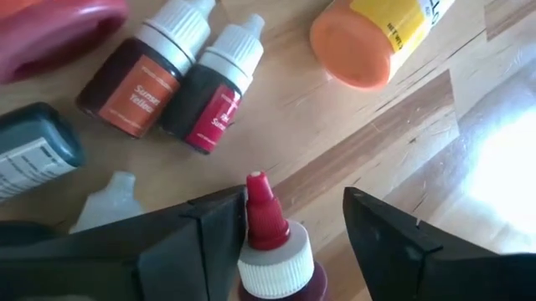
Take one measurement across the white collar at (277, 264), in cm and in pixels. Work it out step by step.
Physical size ≈ 2.4 cm
Edges: (243, 284), (310, 246)
Size in the image = sqrt((310 - 243)^2 + (284 - 246)^2) = 77 px
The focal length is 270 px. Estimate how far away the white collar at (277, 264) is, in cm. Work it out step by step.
Distance = focal length * physical size / size in the image = 270 * 2.4 / 77 = 8.4 cm
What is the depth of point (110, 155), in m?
0.079
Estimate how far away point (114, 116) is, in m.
0.070
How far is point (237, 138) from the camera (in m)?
0.091
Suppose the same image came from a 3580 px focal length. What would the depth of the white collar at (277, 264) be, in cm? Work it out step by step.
Distance = focal length * physical size / size in the image = 3580 * 2.4 / 77 = 111.6 cm
